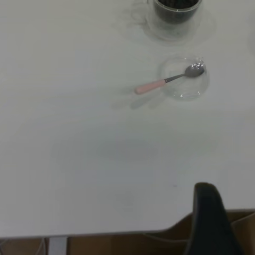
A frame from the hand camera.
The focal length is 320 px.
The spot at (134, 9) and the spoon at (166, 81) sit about 6.7 in from each other.
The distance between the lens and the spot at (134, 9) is 24.3 in.
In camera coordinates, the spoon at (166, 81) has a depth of 21.3 in.
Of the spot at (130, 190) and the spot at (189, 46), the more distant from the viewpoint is the spot at (189, 46).
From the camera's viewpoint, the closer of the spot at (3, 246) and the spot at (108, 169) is the spot at (108, 169).
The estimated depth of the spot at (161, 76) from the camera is 21.7 in.
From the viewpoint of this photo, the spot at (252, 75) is 21.8 in away.
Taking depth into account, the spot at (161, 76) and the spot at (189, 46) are 3.3 in apart.
